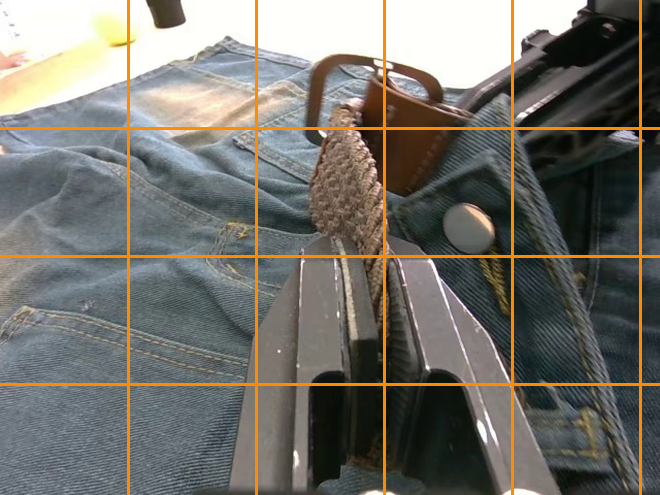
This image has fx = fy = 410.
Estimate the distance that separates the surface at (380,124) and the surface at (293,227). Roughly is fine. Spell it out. twelve centimetres
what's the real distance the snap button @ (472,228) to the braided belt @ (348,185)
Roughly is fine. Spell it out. four centimetres
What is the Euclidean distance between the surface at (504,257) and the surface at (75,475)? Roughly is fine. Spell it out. seventeen centimetres
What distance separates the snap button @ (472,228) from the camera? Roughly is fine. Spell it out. eleven centimetres
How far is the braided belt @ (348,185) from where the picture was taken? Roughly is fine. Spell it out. ten centimetres
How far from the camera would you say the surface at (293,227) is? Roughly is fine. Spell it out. twenty-three centimetres
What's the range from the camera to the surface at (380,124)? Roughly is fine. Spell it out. thirteen centimetres
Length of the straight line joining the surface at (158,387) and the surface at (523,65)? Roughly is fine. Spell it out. nineteen centimetres
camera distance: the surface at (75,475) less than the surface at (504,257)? no
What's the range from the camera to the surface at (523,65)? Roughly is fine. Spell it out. fourteen centimetres
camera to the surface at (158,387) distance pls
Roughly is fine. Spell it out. seventeen centimetres
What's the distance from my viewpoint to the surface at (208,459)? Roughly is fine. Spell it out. fifteen centimetres
